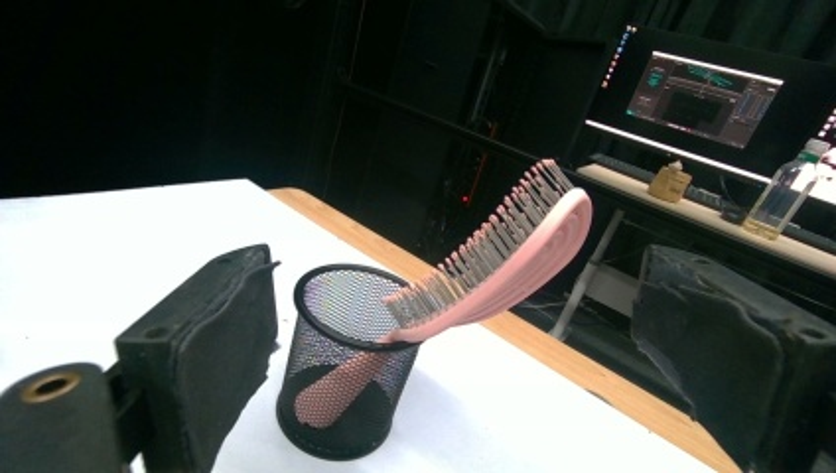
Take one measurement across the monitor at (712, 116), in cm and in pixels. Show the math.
Actual size: about 35.9 cm
Opposite edges: (703, 163), (728, 44)
Apparent size = sqrt((728 - 703)^2 + (163 - 44)^2) = 122 px
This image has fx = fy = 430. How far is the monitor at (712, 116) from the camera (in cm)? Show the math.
Distance = focal length * actual size / apparent size = 430 * 35.9 / 122 = 126.5 cm
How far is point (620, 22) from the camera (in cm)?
177.9
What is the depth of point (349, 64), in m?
1.424
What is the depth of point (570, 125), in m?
1.544
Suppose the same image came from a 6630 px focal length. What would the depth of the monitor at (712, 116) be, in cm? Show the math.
Distance = focal length * actual size / apparent size = 6630 * 35.9 / 122 = 1951.0 cm
